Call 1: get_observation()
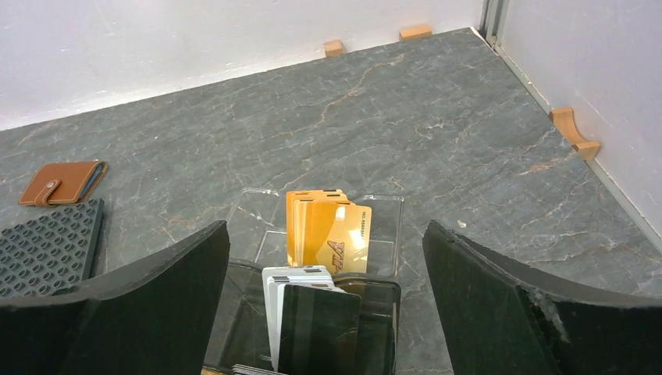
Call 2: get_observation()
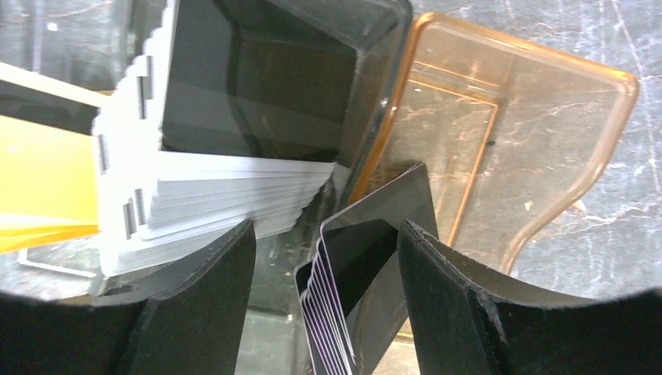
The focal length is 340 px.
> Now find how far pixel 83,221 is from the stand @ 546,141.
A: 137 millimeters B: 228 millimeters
B
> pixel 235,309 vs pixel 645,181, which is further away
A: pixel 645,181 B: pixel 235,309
A
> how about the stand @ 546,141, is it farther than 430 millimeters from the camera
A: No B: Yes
A
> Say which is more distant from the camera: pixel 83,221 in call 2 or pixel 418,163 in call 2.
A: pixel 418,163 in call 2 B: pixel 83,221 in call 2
A
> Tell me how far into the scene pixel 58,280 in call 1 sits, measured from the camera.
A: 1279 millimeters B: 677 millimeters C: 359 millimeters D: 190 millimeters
C
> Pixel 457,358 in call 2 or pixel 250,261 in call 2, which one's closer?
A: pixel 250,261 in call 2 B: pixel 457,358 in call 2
B
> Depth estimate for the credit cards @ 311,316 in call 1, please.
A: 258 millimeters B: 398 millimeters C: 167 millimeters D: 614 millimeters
A
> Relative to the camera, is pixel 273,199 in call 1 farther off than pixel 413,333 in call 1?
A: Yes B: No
A
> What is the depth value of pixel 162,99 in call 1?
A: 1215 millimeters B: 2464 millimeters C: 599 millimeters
C
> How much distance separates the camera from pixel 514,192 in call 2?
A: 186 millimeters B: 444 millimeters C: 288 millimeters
A
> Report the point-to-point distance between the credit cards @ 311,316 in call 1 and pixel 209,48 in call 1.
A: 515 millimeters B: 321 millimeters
A
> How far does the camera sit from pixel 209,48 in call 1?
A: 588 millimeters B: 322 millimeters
A
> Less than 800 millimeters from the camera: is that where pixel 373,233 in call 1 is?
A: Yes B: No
A
